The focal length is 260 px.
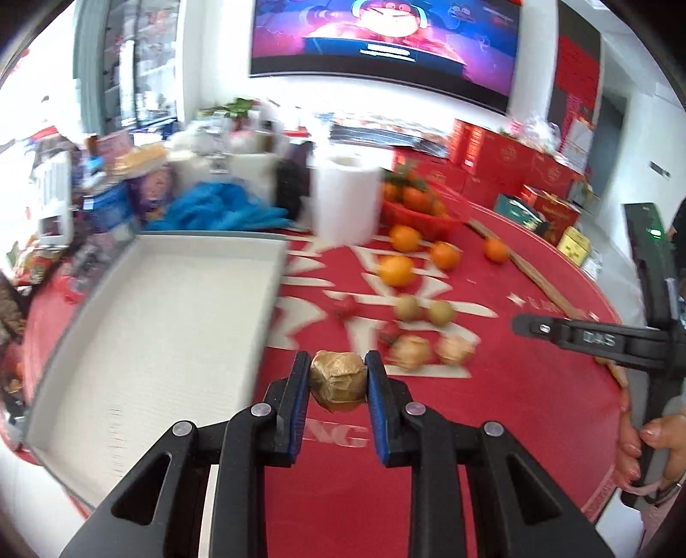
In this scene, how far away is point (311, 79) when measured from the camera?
1.403m

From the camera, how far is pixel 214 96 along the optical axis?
1447 mm

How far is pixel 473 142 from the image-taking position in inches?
46.43

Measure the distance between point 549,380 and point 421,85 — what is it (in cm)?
191.7

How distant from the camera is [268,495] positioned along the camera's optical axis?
4.99 inches

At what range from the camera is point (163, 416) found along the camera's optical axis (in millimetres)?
150

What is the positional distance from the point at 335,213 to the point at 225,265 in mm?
139

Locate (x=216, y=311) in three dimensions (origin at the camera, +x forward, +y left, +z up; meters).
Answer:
(0.229, 0.113, -0.018)

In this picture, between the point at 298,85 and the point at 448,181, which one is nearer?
the point at 448,181

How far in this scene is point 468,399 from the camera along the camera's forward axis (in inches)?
7.33

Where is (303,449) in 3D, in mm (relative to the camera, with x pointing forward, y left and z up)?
(154, 22, -105)

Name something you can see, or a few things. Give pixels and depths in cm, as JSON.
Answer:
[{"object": "tan papery husk fruit", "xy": [339, 381], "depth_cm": 10.0}, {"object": "white tray", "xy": [163, 309], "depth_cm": 22.3}]

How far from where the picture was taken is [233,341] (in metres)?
0.209

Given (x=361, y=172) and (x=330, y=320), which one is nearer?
(x=330, y=320)

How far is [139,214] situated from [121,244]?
0.051 meters

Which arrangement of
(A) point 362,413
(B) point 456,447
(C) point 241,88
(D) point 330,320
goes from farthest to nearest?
(C) point 241,88 > (D) point 330,320 > (A) point 362,413 > (B) point 456,447

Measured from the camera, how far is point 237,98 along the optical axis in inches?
57.84

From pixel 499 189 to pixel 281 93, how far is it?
161.4 centimetres
